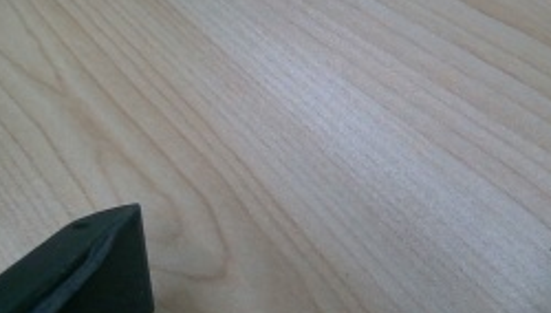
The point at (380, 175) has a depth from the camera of 111 millimeters.
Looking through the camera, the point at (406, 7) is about 137 millimeters away.
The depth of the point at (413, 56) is 128 millimeters.
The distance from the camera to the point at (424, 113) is 118 millimeters.
